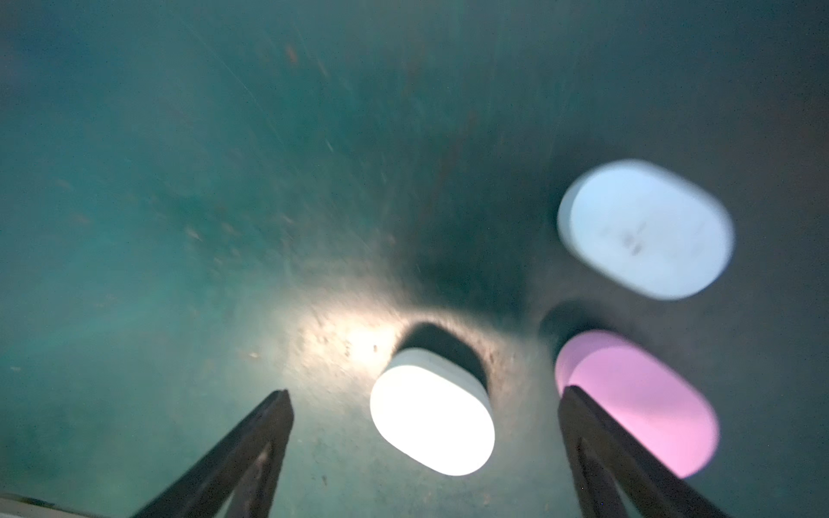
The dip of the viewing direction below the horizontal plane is 78°.
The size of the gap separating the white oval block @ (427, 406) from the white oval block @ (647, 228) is 7.0 cm.
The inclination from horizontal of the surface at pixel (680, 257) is 3°.
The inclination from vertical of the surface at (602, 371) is 85°.
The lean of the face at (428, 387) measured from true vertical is 83°.
